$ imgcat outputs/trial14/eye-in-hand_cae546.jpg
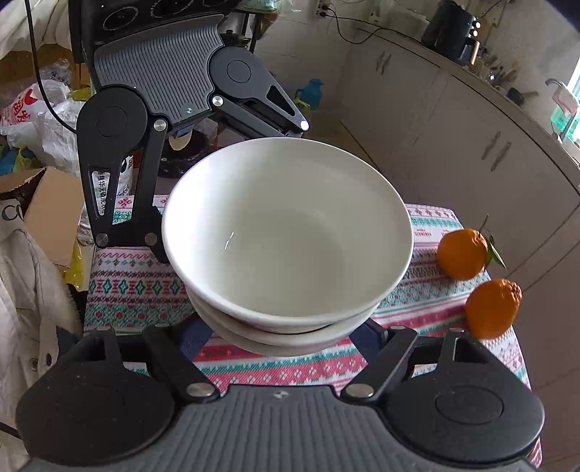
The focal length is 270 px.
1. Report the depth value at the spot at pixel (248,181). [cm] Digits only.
14.6
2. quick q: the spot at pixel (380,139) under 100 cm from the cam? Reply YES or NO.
NO
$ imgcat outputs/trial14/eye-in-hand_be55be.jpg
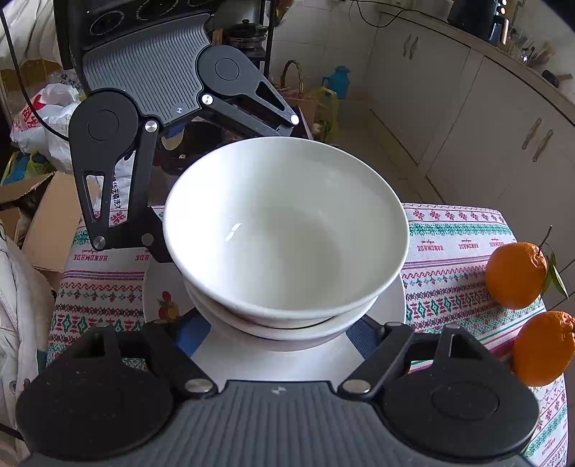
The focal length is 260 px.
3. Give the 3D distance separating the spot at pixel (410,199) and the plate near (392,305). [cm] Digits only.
119.0
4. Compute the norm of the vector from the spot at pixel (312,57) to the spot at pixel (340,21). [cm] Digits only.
31.2
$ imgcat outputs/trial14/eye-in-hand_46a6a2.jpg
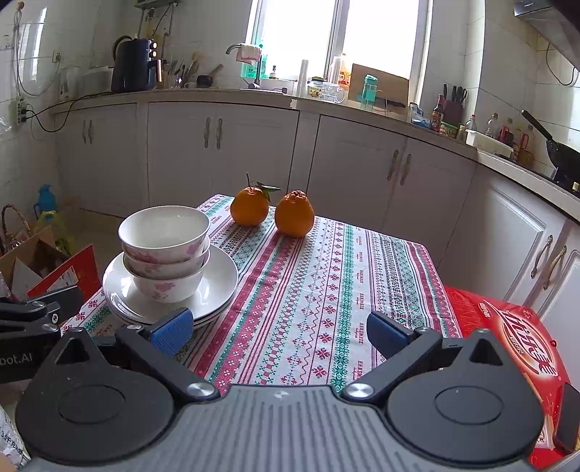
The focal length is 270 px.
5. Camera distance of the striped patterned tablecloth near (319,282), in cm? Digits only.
44.2
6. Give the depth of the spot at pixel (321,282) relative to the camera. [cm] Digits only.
44.5
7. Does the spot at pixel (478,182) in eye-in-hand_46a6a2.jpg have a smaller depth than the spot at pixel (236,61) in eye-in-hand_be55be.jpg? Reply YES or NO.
NO
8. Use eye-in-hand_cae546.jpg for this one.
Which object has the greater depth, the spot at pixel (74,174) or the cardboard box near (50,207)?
spot at pixel (74,174)
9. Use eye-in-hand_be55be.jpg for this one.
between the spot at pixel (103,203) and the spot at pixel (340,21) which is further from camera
spot at pixel (340,21)
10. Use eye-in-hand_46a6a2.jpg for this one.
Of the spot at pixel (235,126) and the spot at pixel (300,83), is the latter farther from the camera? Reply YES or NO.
YES
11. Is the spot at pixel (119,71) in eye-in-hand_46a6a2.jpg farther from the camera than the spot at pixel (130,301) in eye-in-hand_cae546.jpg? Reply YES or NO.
YES
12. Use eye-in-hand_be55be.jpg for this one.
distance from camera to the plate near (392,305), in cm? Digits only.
17.9
